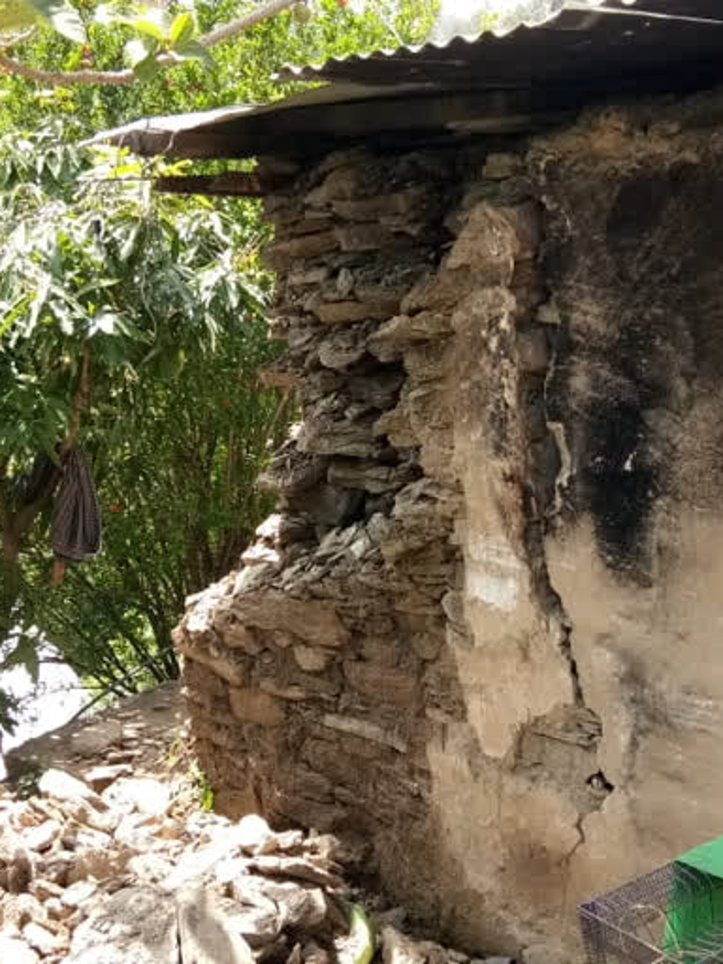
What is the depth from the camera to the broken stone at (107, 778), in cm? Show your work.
Edge pixels: (90, 788), (128, 763)
Actual size across the view ≈ 19.4 cm
Size in the image = √((128 − 90)² + (788 − 763)²) = 45 px
Focal length ≈ 1310 px
Depth = focal length × actual size ÷ size in the image = 1310 × 19.4 ÷ 45 = 564.8 cm
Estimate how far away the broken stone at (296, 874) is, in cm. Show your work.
Edge pixels: (249, 860), (343, 882)
Actual size across the view ≈ 29.2 cm
Size in the image = √((343 − 249)² + (882 − 860)²) = 97 px
Depth = focal length × actual size ÷ size in the image = 1310 × 29.2 ÷ 97 = 394.4 cm
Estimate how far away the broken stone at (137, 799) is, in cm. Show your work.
Edge pixels: (102, 792), (170, 806)
Actual size across the view ≈ 27.2 cm
Size in the image = √((170 − 102)² + (806 − 792)²) = 69 px
Depth = focal length × actual size ÷ size in the image = 1310 × 27.2 ÷ 69 = 516.4 cm
